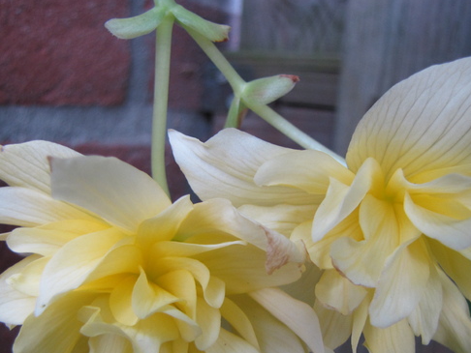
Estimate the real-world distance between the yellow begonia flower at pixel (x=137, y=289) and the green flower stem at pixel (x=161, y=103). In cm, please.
distance from the yellow begonia flower at pixel (x=137, y=289) to the green flower stem at pixel (x=161, y=103) is roughly 4.4 cm

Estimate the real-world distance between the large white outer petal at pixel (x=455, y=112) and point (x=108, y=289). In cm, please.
distance from the large white outer petal at pixel (x=455, y=112) to point (x=108, y=289) is roughly 7.8 cm

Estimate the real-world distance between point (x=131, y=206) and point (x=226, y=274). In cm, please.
distance from point (x=131, y=206) to point (x=226, y=274) is roughly 2.5 cm

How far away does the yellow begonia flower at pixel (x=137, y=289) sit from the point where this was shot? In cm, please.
The z-distance from the camera to the yellow begonia flower at pixel (x=137, y=289) is 15.7 cm.

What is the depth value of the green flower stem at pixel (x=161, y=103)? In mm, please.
The distance between the lens and the green flower stem at pixel (x=161, y=103) is 177 mm.

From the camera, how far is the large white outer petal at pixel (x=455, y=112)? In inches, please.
From the lens, the large white outer petal at pixel (x=455, y=112) is about 6.2 in away.

